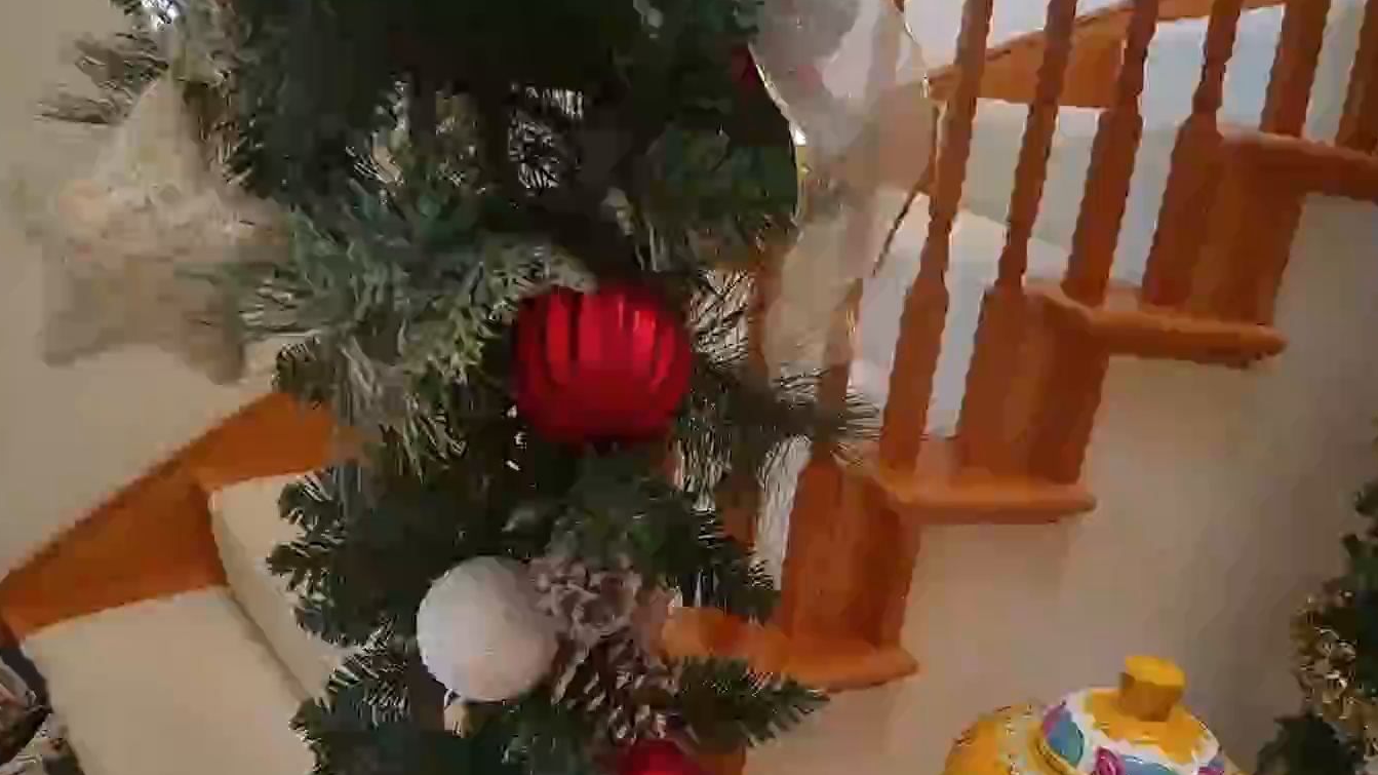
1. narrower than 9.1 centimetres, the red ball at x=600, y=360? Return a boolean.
true
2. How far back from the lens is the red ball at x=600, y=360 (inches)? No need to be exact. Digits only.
16
